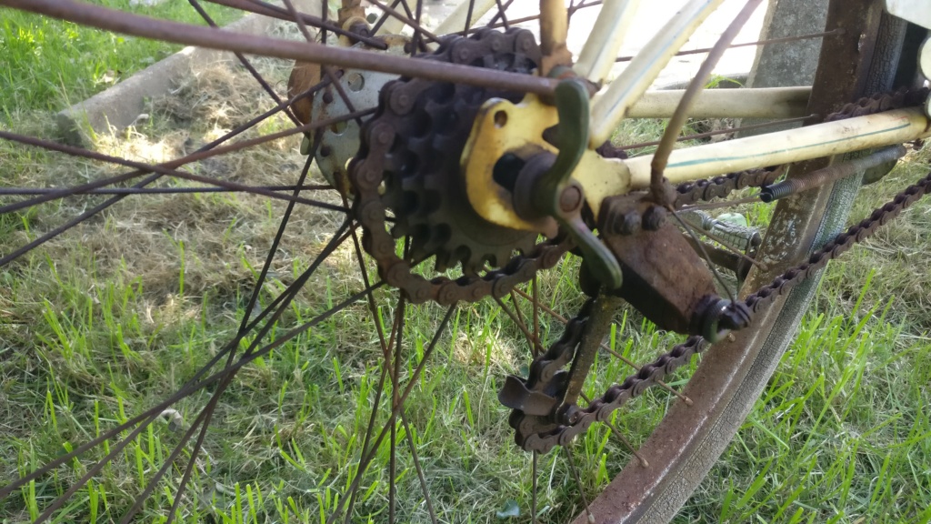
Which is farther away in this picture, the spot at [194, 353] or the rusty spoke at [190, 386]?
The spot at [194, 353]

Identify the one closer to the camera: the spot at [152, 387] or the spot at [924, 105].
The spot at [924, 105]

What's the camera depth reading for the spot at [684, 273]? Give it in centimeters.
Approx. 44.0 cm

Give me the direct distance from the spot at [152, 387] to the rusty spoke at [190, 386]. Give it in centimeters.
Approx. 17.5 cm

